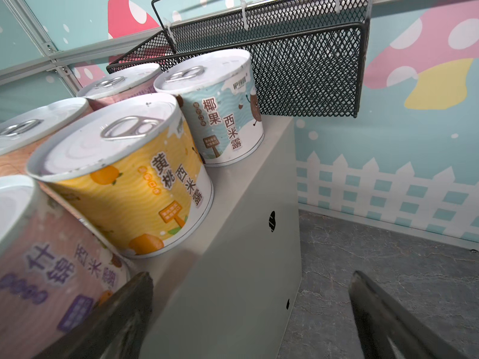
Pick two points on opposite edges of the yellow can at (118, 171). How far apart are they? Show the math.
Physical size ≈ 9.1 cm
Edges: (91, 113), (156, 254)
Size in the image = √((156 - 91)² + (254 - 113)²) = 155 px
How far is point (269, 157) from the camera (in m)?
0.17
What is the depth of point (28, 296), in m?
0.06
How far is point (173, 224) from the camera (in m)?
0.11
